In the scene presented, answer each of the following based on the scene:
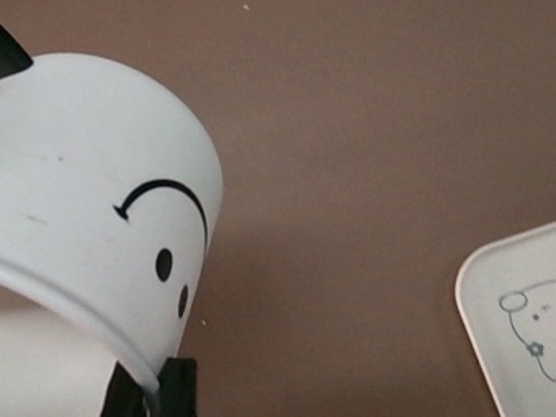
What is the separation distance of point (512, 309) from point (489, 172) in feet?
0.306

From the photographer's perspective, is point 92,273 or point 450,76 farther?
point 450,76

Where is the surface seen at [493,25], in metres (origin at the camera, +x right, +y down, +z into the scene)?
(0.155, -0.134, 0.472)

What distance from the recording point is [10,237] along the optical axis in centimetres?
12.4

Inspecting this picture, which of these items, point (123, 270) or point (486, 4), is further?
point (486, 4)

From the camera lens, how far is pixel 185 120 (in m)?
0.176

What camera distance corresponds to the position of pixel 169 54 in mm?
459

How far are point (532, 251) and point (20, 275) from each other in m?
0.400

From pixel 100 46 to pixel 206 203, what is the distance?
0.325m

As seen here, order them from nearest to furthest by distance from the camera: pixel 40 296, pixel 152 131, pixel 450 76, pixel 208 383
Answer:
pixel 40 296 < pixel 152 131 < pixel 208 383 < pixel 450 76

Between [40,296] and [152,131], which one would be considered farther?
[152,131]

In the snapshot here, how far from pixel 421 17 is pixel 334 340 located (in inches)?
9.46

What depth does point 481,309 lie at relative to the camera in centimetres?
44.8

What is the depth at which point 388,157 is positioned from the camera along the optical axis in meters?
0.458

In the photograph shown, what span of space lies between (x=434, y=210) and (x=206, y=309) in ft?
0.563

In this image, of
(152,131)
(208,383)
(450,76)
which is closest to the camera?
(152,131)

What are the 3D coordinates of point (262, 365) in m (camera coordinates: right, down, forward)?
(-0.012, 0.105, 0.440)

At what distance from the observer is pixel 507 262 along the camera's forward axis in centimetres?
45.3

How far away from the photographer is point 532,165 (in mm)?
462

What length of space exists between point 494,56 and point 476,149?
0.070 metres

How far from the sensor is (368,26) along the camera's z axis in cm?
46.8

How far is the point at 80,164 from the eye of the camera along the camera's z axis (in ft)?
0.471

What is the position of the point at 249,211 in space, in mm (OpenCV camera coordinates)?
(-21, 2, 450)
